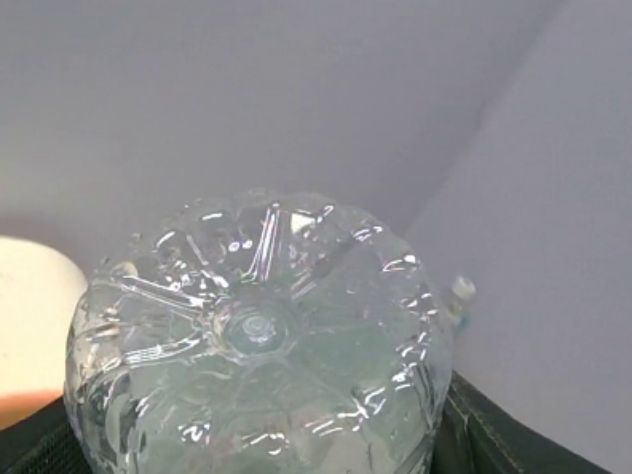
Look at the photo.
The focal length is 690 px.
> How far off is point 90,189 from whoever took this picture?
Point 90,189 sits about 58.3 cm away.
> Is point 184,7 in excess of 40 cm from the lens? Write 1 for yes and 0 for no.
1
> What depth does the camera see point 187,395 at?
About 9.5 cm from the camera.
